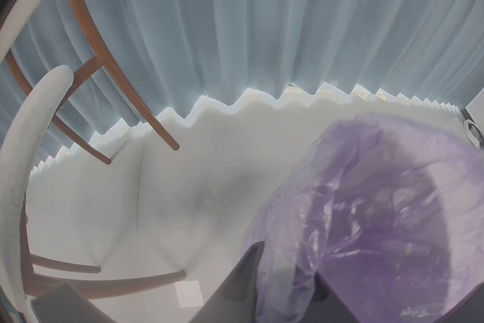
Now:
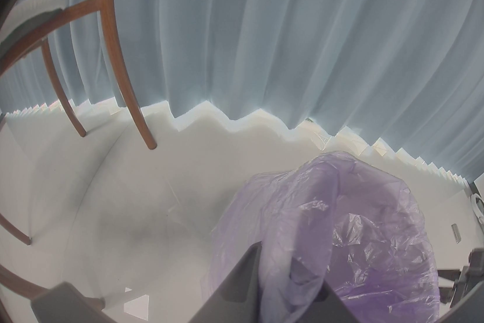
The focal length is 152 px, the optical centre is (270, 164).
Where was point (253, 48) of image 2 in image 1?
[230, 45]
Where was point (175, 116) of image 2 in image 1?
[184, 116]
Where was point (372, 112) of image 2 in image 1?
[344, 64]
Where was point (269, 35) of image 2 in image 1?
[239, 30]
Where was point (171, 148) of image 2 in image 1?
[191, 142]
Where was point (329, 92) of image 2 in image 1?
[302, 58]
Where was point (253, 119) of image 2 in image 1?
[245, 98]
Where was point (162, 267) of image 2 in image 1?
[218, 224]
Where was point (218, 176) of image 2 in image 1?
[235, 151]
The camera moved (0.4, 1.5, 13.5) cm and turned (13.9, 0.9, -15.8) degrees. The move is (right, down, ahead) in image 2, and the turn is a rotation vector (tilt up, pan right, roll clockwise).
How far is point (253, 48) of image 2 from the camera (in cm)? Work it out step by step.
Match in image 1: (230, 45)
Lens distortion: too large to triangulate
Estimated depth ≈ 33.8 cm
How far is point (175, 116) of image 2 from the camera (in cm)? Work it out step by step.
Match in image 1: (184, 116)
Lens distortion: too large to triangulate
Estimated depth ≈ 44.0 cm
